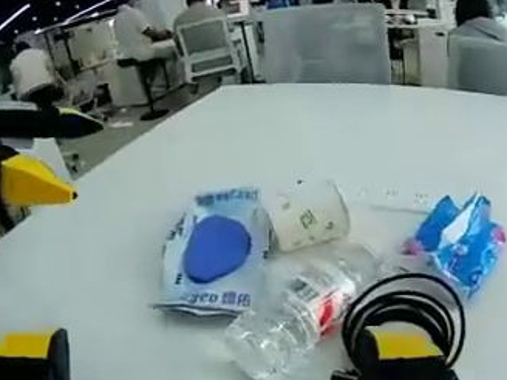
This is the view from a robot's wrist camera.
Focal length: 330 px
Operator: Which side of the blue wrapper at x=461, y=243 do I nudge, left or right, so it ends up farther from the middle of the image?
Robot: left
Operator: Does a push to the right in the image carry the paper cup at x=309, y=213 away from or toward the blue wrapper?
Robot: toward
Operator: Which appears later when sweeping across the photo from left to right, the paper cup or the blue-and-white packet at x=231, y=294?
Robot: the paper cup
